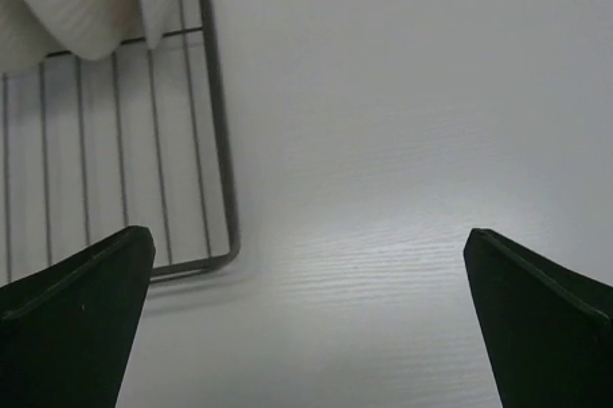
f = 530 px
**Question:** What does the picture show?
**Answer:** A dark wire rack with pale items at its far end sits on a light surface, with two dark gripper fingers in the foreground.

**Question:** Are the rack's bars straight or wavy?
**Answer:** Straight

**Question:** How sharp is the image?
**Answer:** Somewhat blurry

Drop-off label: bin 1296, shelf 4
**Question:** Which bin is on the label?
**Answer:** The label says bin 1296.

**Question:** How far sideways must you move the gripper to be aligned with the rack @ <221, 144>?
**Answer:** Left by 6.9 cm

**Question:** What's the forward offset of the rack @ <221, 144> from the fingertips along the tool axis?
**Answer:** Approx. 20.9 cm

